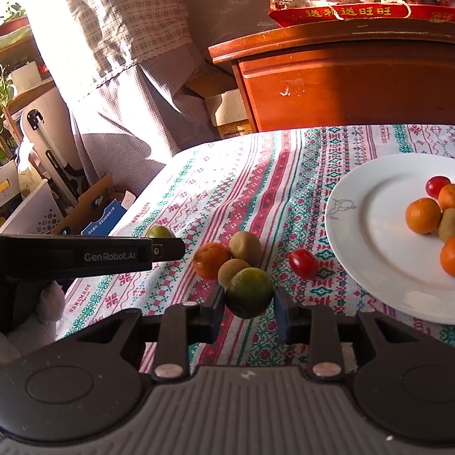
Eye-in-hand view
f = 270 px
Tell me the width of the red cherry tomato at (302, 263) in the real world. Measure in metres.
0.026 m.
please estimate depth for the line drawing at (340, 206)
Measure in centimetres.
22.8 cm.
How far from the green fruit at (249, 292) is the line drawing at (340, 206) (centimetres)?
13.5 cm.
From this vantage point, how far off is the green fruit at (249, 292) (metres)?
0.135 m.
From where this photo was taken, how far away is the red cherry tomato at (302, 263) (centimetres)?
19.7 cm.
